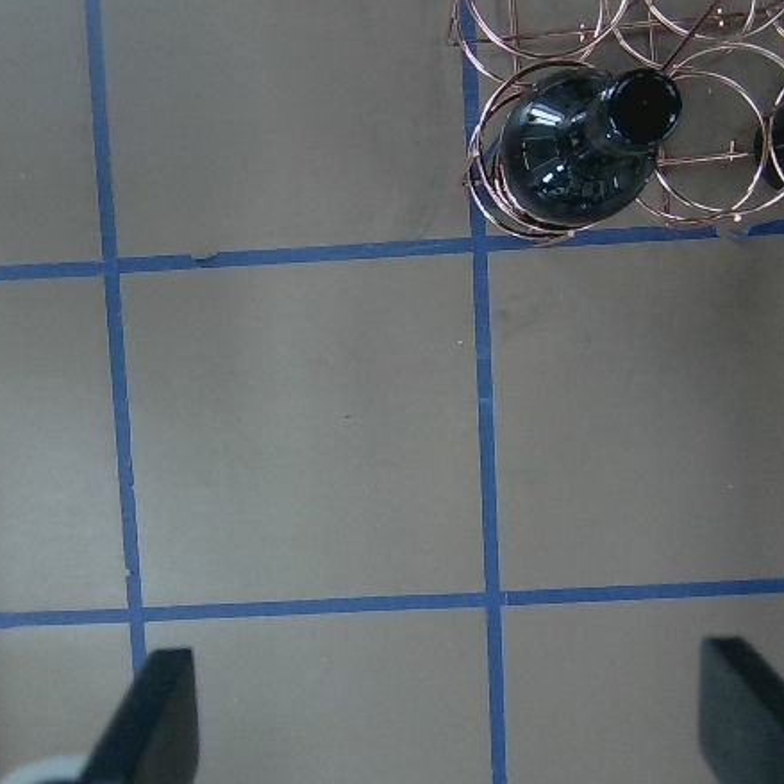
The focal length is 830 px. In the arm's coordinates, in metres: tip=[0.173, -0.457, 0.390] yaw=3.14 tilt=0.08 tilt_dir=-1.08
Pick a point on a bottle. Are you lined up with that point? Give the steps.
Bottle: pixel (633, 109)
Spot straight below the gripper: (423, 427)
Offset right in the picture ~ 0.073 m
Offset up in the picture ~ 0.139 m
Picture right, in the arm's axes = (cos(yaw), sin(yaw)) = (cos(3.14), sin(3.14)) = (-1.000, 0.002)
Picture up, in the arm's axes = (-sin(yaw), cos(yaw)) = (-0.002, -1.000)
Move = offset right * picture right + offset up * picture up = 0.073 * (-1.000, 0.002) + 0.139 * (-0.002, -1.000) = (-0.073, -0.139) m
Goal = tip + move = (0.173, -0.457) + (-0.073, -0.139) = (0.100, -0.596) m
Length of the move = sqrt((-0.073)**2 + (-0.139)**2) = 0.157 m
Lined up (within 0.02 m)? 0.157 >= 0.02, so no
